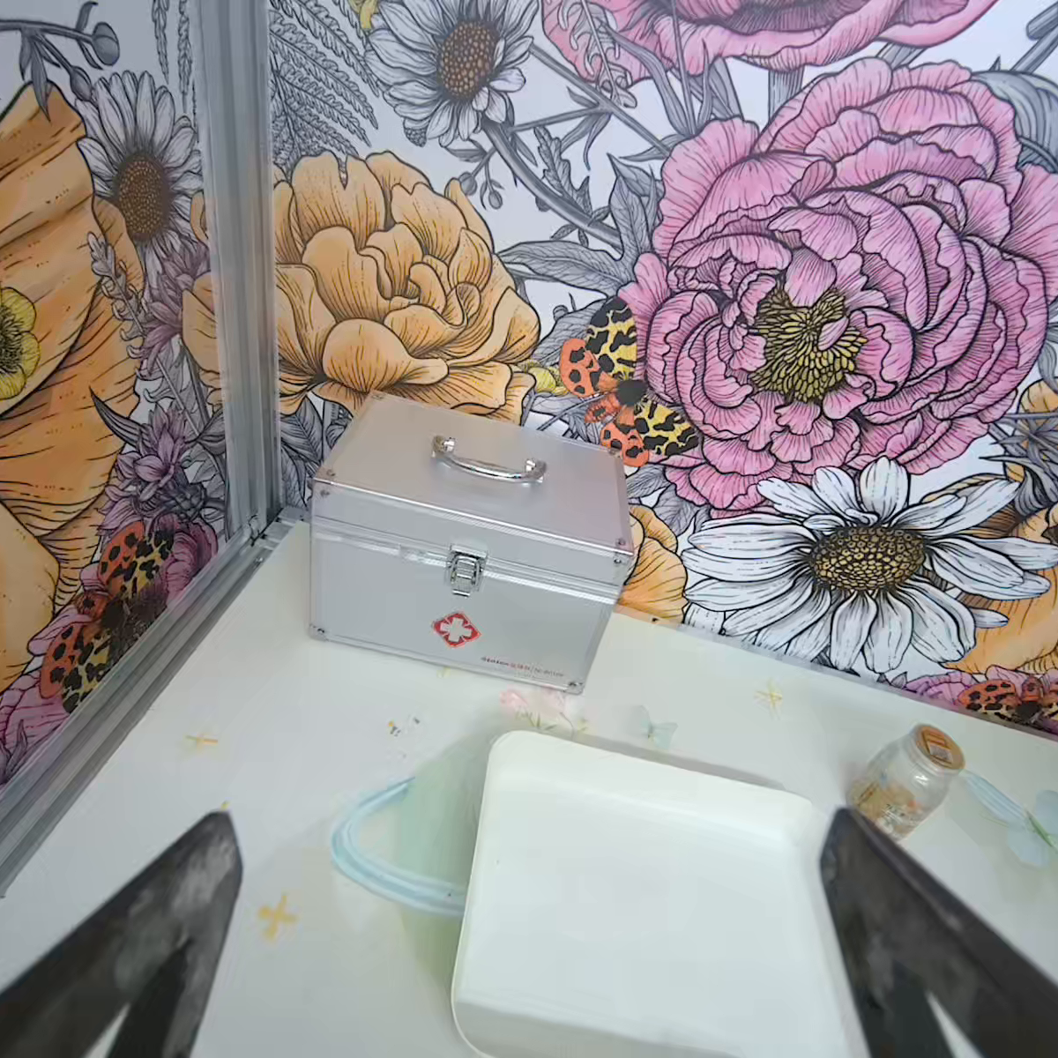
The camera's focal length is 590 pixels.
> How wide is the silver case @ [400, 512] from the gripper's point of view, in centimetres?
24.9 cm
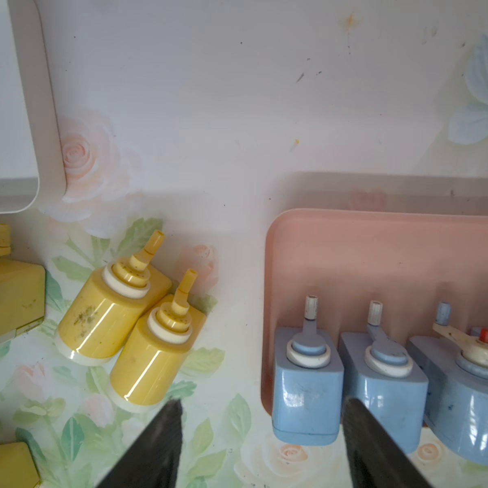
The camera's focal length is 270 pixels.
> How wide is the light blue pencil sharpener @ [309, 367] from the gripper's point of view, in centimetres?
5.2 cm
